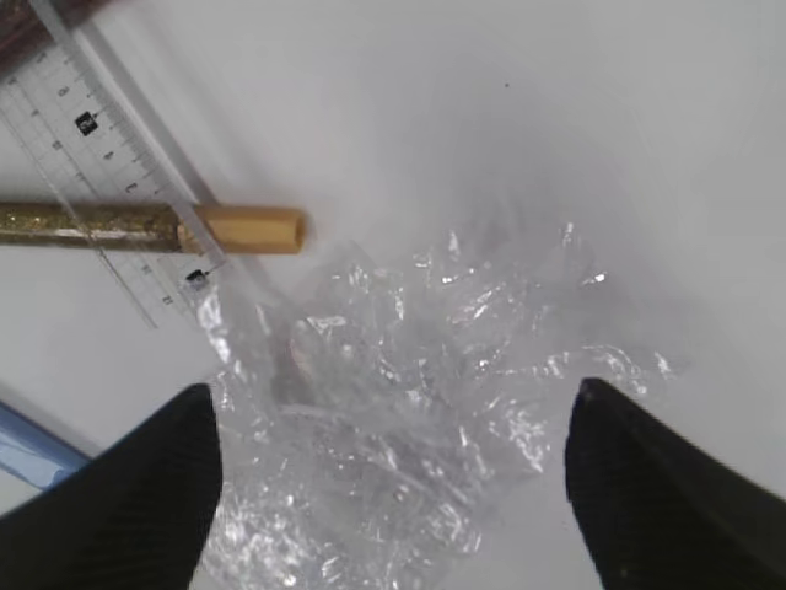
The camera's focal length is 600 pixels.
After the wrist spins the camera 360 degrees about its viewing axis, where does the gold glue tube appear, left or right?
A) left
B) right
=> A)
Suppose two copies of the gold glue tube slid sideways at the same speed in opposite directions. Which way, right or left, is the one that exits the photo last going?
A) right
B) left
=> A)
